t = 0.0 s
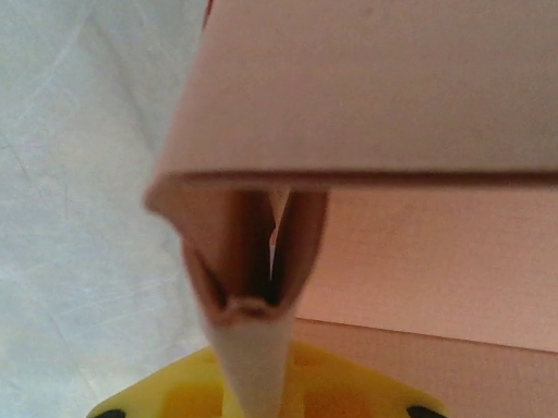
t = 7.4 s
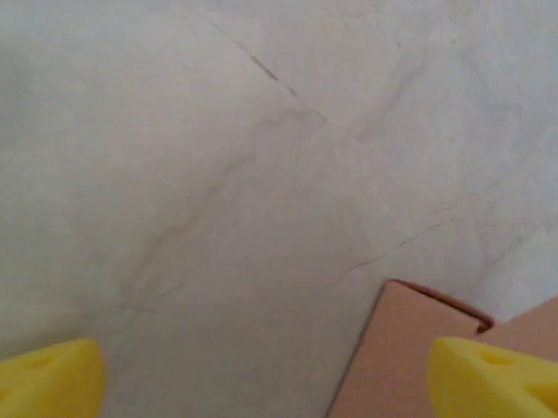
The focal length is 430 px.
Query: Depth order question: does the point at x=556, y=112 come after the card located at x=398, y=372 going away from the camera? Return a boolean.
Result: True
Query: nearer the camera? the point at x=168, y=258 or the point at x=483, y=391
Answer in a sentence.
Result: The point at x=483, y=391 sits closer.
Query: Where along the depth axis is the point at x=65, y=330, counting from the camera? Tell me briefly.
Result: Somewhere near 9.3 cm.
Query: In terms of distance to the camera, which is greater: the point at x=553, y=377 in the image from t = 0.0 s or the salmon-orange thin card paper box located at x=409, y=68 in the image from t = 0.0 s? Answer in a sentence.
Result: The point at x=553, y=377 in the image from t = 0.0 s is further away.
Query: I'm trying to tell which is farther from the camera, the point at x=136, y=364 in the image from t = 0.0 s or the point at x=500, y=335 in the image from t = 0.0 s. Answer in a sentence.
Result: I think the point at x=136, y=364 in the image from t = 0.0 s.
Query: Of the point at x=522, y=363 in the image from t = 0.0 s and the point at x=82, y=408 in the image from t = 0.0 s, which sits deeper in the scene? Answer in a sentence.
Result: The point at x=82, y=408 in the image from t = 0.0 s is the more distant one.
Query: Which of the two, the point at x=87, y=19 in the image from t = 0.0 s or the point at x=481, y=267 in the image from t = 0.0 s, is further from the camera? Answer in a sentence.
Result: The point at x=481, y=267 in the image from t = 0.0 s is further.
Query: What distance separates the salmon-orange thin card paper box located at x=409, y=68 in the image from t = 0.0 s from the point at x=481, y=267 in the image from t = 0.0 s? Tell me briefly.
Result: Just about 7.1 cm.
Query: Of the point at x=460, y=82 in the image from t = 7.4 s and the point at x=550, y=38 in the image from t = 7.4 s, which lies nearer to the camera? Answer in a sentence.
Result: The point at x=460, y=82 in the image from t = 7.4 s is closer to the camera.
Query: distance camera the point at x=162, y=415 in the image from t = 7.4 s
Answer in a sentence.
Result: The point at x=162, y=415 in the image from t = 7.4 s sits about 11.3 cm away.
